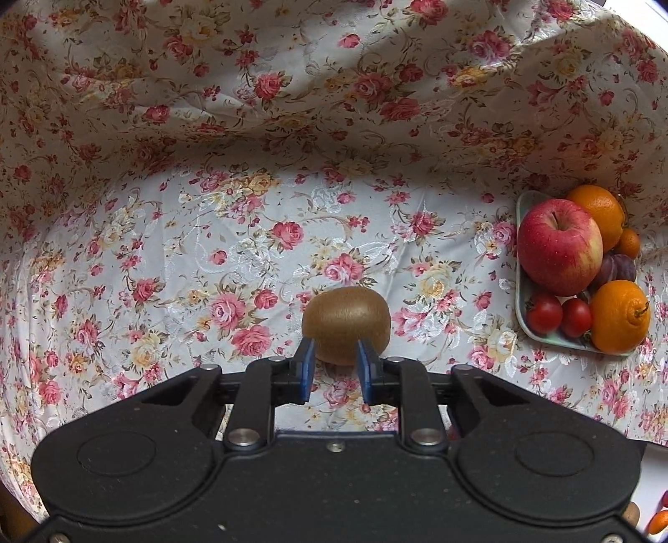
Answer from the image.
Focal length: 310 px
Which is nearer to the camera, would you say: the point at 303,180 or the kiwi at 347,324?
The kiwi at 347,324.

